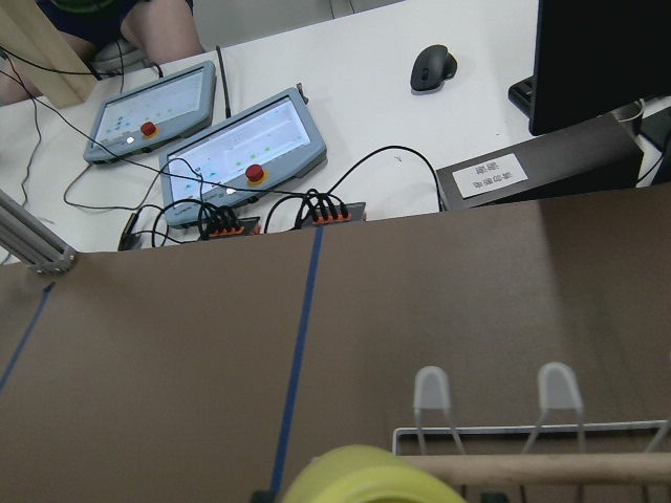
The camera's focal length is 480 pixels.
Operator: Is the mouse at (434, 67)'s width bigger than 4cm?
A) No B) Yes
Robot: B
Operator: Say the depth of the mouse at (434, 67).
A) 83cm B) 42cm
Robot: A
